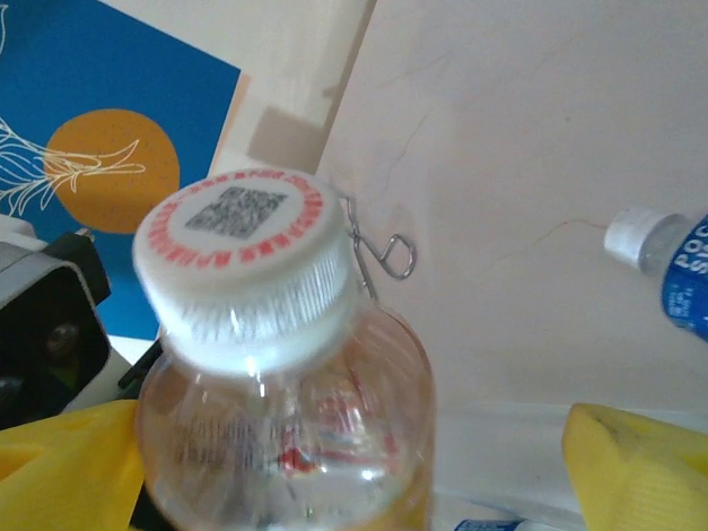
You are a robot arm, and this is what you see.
- What's the depth to point x=654, y=115? Answer in cm. Just the number.
= 26.7
- Which one's nearer, point x=41, y=320 or point x=374, y=376?
= point x=374, y=376
- What's the z-distance of point x=12, y=250 from the camera? Answer in cm. Just the number.
= 11.3
- does point x=50, y=70 sit further than 26 centimeters away from the lens
Reply YES or NO.
= YES.
- What distance is point x=636, y=181 from the camera at? Answer in cm. Just the number.
= 26.6
- Compute the depth of point x=586, y=179 in camera coordinates. Answer in cm. Just the number.
= 29.3
- What is the direct line distance between point x=374, y=376 and point x=636, y=181? Answer in cm. Just the number.
= 26.1
